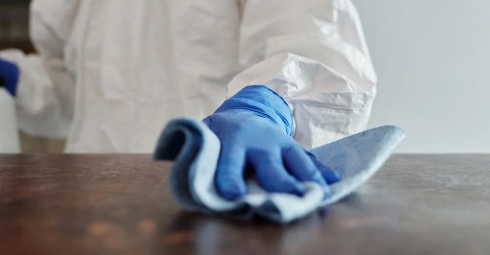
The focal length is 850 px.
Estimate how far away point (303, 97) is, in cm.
158.8
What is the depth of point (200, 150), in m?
0.977
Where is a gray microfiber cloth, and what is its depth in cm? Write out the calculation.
Location: (258, 200)
Opposite edges: (170, 175), (386, 159)
Apparent size = √((386 − 170)² + (175 − 159)²) = 217 px
Actual size ≈ 25.2 cm
Distance from the camera = focal length × actual size / apparent size = 850 × 25.2 / 217 = 98.7 cm
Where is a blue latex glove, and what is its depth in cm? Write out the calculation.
Location: (262, 146)
Opposite edges: (221, 105), (327, 196)
Apparent size = √((327 − 221)² + (196 − 105)²) = 140 px
Actual size ≈ 17.6 cm
Distance from the camera = focal length × actual size / apparent size = 850 × 17.6 / 140 = 106.9 cm
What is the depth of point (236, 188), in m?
0.970
